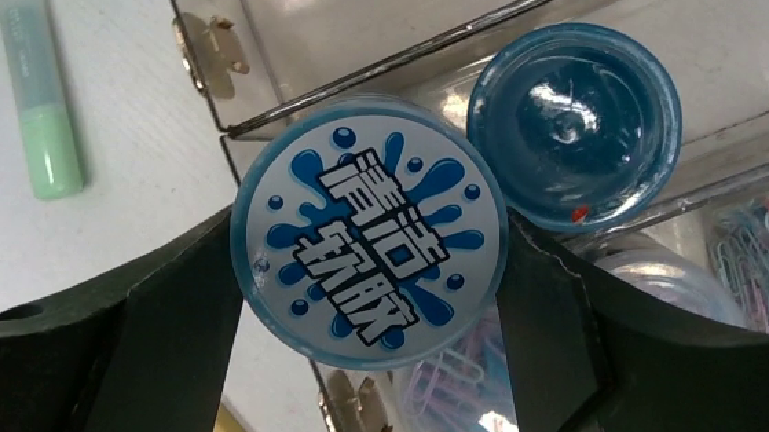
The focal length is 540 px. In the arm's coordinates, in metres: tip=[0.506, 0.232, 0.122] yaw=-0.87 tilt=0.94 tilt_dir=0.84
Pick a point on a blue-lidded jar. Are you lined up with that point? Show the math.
Blue-lidded jar: pixel (369, 234)
Where the gripper would land if lowered vertically: (373, 218)
Gap right in the picture ~ 0.006 m
Gap up in the picture ~ -0.001 m
Picture right, in the arm's axes = (cos(yaw), sin(yaw)) = (cos(-0.87), sin(-0.87)) = (0.645, -0.764)
Picture up, in the arm's axes = (-sin(yaw), cos(yaw)) = (0.764, 0.645)
Move = gap right * picture right + gap up * picture up = 0.006 * (0.645, -0.764) + (-0.001) * (0.764, 0.645) = (0.003, -0.005) m
Goal = tip + move = (0.506, 0.232) + (0.003, -0.005) = (0.509, 0.227) m
Distance to move = sqrt(0.003**2 + (-0.005)**2) = 0.006 m
Lined up (within 0.02 m)? 0.006 < 0.02, so yes
